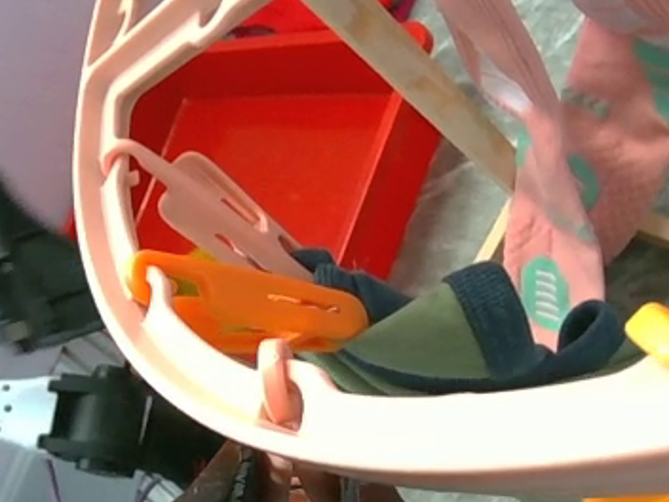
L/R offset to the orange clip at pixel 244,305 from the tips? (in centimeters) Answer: left: 1.4cm
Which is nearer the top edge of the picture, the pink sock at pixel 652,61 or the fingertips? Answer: the pink sock at pixel 652,61
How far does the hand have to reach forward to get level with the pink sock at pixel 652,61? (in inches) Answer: approx. 11.0in
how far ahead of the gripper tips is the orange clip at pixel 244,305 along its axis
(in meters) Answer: approx. 0.038m
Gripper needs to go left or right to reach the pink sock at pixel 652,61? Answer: right
